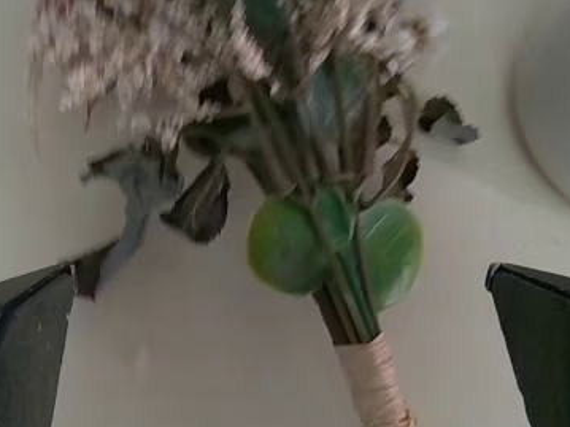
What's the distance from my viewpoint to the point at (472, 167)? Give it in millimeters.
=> 217 mm
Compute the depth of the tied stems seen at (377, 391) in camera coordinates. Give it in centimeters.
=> 15.5 cm
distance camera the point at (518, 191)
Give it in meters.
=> 0.216 m
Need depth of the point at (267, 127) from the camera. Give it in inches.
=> 6.1 in
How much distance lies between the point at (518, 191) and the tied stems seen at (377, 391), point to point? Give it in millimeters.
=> 96 mm
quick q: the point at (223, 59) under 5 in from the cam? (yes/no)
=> No
